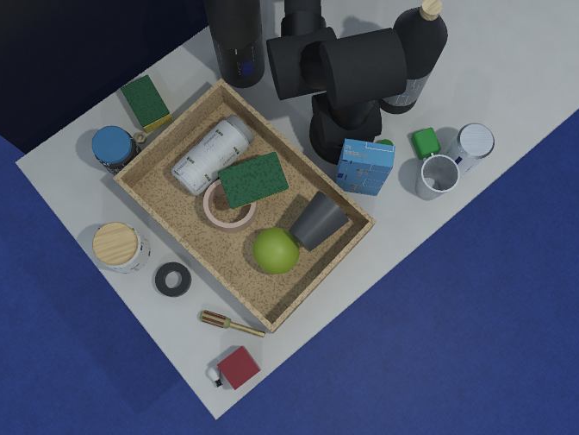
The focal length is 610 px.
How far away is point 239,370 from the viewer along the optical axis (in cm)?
102.3

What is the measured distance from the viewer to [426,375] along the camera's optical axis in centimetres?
170.3

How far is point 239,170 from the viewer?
106.1 centimetres

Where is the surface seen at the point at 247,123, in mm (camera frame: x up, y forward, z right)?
(178, 1167, -79)

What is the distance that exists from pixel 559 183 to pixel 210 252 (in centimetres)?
121.2

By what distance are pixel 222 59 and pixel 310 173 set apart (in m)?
0.253

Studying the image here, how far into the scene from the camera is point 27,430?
5.487 feet

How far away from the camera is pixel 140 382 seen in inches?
66.87

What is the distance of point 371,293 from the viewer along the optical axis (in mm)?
1752

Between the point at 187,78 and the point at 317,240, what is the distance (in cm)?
42.6

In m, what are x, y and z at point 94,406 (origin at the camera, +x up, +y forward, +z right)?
(-0.511, 1.685, -0.526)

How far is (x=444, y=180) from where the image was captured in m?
1.110

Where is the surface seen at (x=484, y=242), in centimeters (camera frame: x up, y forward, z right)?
(-7.3, 178.5, 58.0)

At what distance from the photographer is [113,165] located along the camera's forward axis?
1.072 meters

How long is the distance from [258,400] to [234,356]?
0.714m

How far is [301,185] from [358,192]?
4.29 inches

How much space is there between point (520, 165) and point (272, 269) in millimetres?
1109

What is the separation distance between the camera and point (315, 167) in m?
1.075
